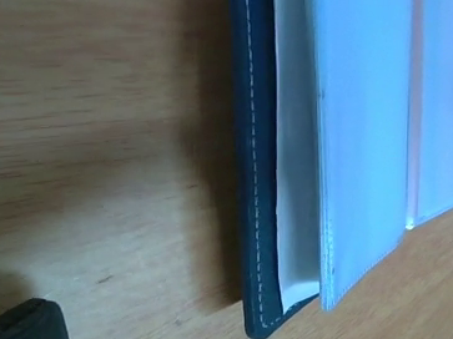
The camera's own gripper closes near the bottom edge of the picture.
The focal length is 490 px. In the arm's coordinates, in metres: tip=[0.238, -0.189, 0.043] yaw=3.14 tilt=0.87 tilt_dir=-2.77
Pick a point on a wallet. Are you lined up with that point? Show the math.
Wallet: pixel (367, 75)
Where the gripper would land if lowered straight down: (171, 274)
Offset right in the picture ≈ 0.050 m
Offset up in the picture ≈ 0.049 m
Picture right, in the arm's axes = (cos(yaw), sin(yaw)) = (cos(3.14), sin(3.14)) = (-1.000, 0.002)
Picture up, in the arm's axes = (-sin(yaw), cos(yaw)) = (-0.002, -1.000)
Move = offset right × picture right + offset up × picture up = 0.050 × (-1.000, 0.002) + 0.049 × (-0.002, -1.000) = (-0.050, -0.049) m
Goal = tip + move = (0.238, -0.189) + (-0.050, -0.049) = (0.188, -0.238) m
Length of the move = √((-0.050)² + (-0.049)²) = 0.070 m
Lined up (within 0.02 m)? 0.070 ≥ 0.02, so no
